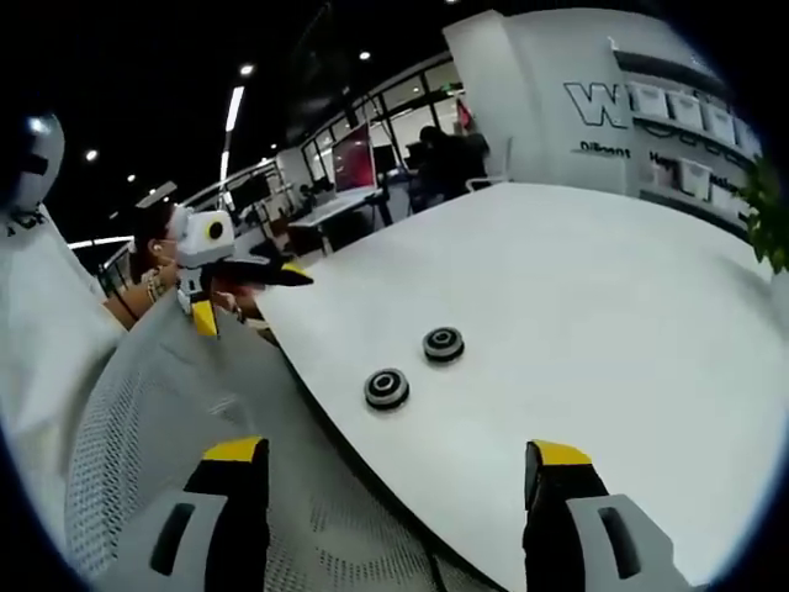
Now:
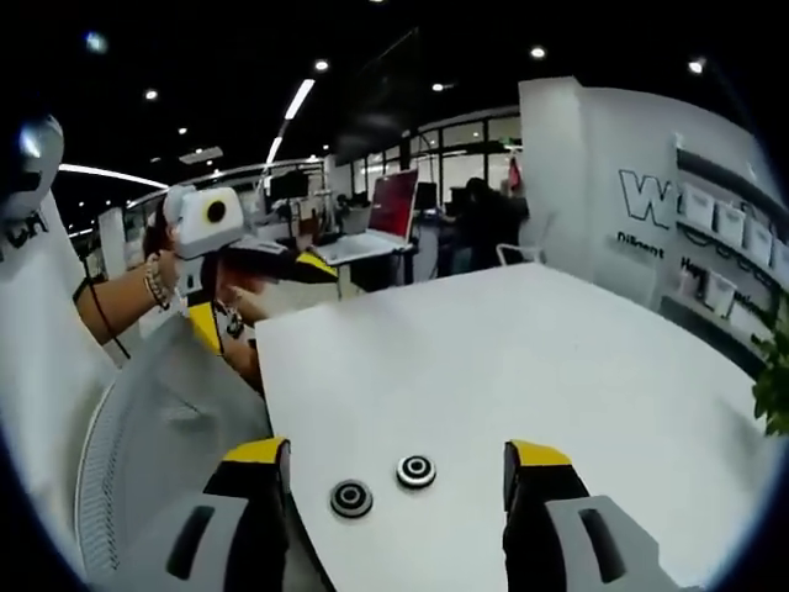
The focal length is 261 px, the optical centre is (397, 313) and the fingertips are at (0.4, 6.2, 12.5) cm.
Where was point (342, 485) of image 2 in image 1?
[374, 375]
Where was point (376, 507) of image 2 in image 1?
[411, 393]
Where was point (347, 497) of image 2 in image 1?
[380, 385]
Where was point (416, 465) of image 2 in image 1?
[441, 337]
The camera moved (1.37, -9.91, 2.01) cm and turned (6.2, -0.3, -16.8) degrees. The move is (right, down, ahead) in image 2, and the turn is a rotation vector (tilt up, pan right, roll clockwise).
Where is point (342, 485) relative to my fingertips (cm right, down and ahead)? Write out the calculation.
Match in image 1: (374, 375)
Lens distortion: too large to triangulate
Depth ≈ 22.4 cm
Right of the camera ≈ -5.8 cm
Down from the camera ≈ 17.8 cm
Offset = (right, down, depth) − fingertips = (-5.8, 17.8, 22.4) − (0.4, 6.2, 12.5) = (-6.2, 11.6, 9.9) cm
Between the fingers? no
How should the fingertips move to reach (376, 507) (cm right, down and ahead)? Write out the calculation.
Match in image 1: (411, 393)
Lens distortion: too large to triangulate
Depth ≈ 21.7 cm
Right of the camera ≈ -2.3 cm
Down from the camera ≈ 20.3 cm
Offset = (right, down, depth) − fingertips = (-2.3, 20.3, 21.7) − (0.4, 6.2, 12.5) = (-2.7, 14.1, 9.2) cm
Between the fingers? no
